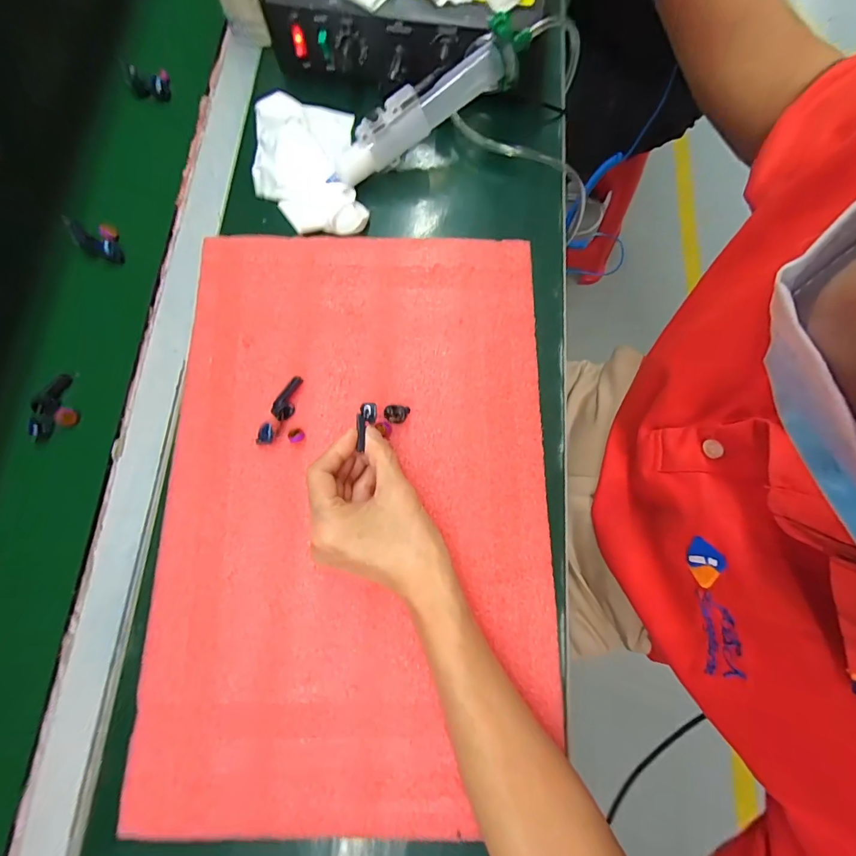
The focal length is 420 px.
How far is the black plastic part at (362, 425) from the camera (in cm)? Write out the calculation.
Edges: (374, 403), (356, 450)
True size ~ 3.4 cm
Size in the image = sqrt((374 - 356)**2 + (450 - 403)**2) = 50 px
Depth = focal length * true size / size in the image = 420 * 3.4 / 50 = 28.6 cm
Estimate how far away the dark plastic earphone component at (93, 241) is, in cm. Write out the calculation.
Edges: (62, 218), (124, 262)
True size ~ 6.3 cm
Size in the image = sqrt((124 - 62)**2 + (262 - 218)**2) = 76 px
Depth = focal length * true size / size in the image = 420 * 6.3 / 76 = 34.8 cm
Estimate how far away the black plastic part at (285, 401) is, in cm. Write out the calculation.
Edges: (295, 376), (281, 421)
True size ~ 3.5 cm
Size in the image = sqrt((295 - 281)**2 + (421 - 376)**2) = 47 px
Depth = focal length * true size / size in the image = 420 * 3.5 / 47 = 31.3 cm
